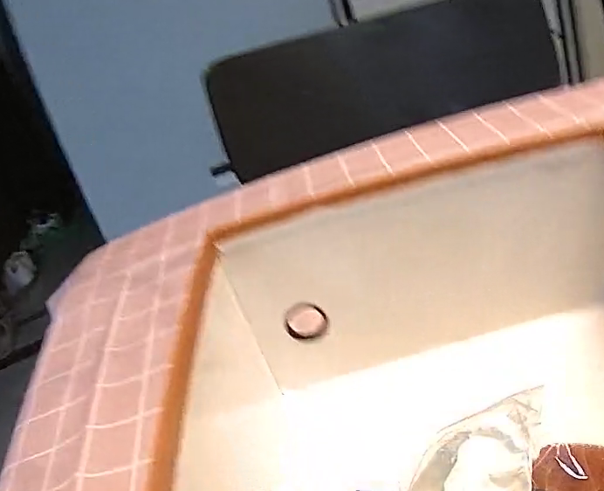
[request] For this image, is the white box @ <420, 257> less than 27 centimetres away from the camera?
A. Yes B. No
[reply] B
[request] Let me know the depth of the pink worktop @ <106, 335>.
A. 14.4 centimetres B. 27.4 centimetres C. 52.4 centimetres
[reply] C
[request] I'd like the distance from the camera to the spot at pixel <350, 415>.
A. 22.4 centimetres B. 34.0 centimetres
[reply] B
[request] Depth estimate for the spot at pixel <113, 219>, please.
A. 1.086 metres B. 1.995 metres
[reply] B
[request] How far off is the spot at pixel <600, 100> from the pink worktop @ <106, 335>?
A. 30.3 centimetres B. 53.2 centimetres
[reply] B
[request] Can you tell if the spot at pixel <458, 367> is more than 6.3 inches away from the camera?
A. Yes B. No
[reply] A
